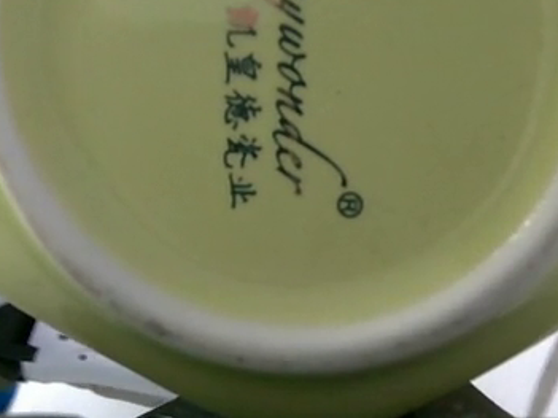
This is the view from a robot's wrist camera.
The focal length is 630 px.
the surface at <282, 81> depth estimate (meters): 0.065
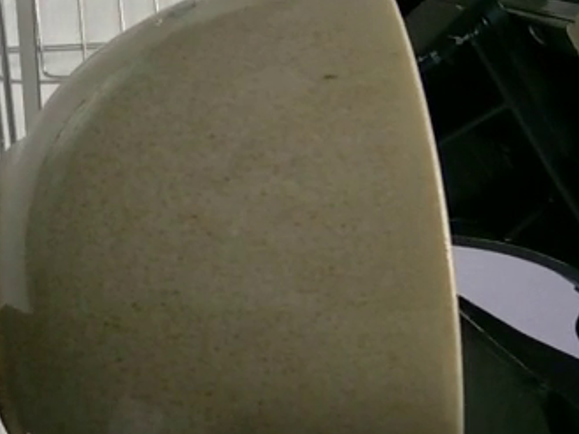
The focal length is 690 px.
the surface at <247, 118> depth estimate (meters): 0.086
